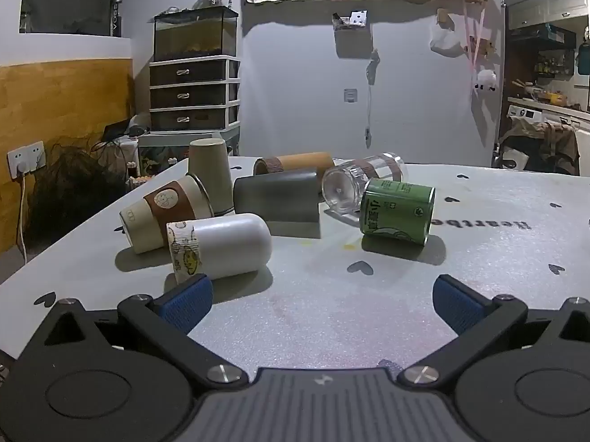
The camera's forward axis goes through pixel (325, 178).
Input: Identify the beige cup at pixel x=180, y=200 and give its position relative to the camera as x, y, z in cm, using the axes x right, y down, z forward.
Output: [-16.3, 0.2, 36.0]
